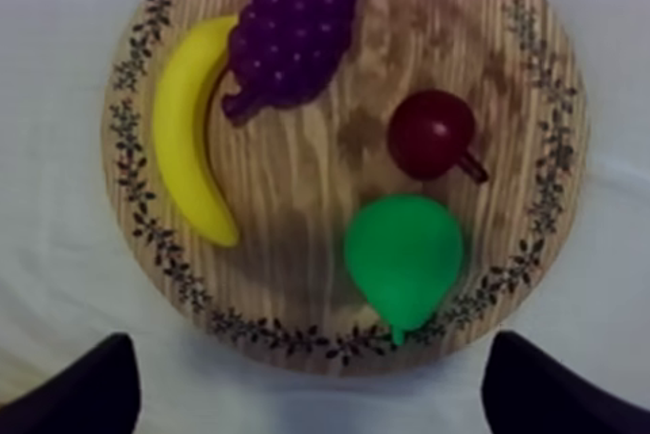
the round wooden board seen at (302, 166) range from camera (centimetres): 34.7
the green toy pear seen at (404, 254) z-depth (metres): 0.296
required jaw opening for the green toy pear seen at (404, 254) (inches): 2.7
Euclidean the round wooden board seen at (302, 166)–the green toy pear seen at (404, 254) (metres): 0.097
